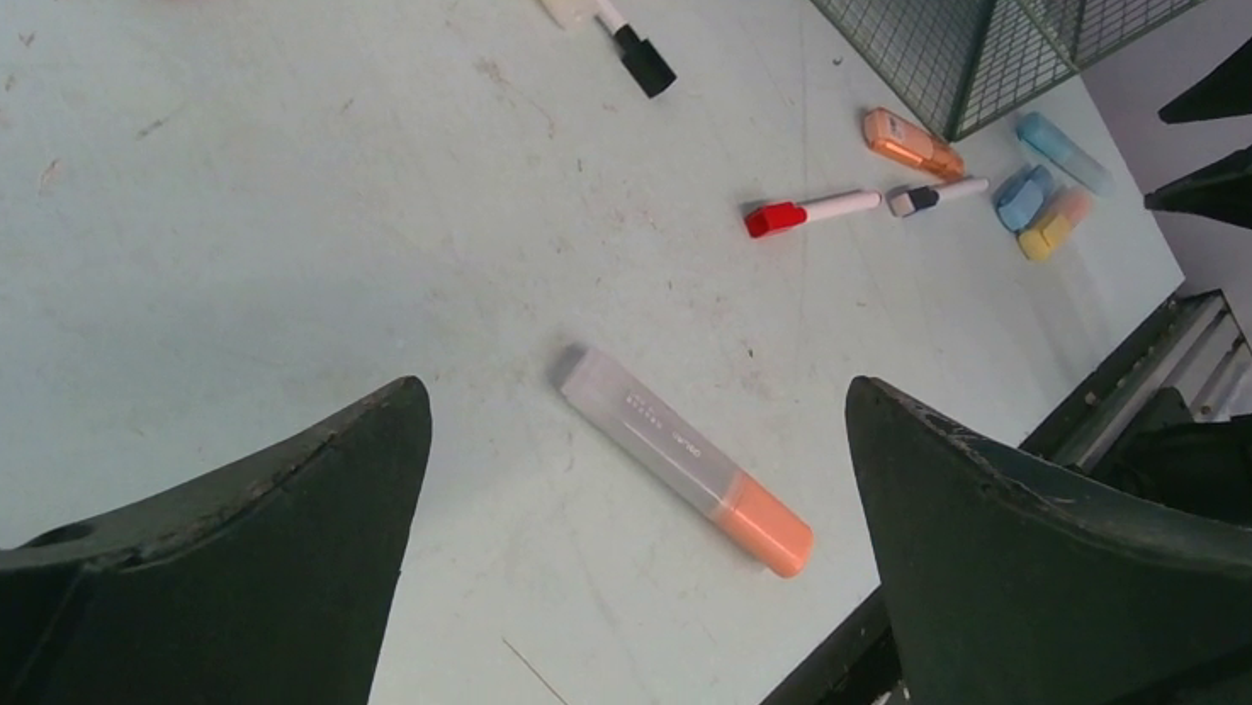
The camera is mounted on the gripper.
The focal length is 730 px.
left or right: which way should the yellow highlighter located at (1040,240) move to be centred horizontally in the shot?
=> left
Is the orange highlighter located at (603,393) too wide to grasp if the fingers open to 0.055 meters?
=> nope
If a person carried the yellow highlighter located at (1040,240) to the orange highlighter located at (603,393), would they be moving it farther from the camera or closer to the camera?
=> closer
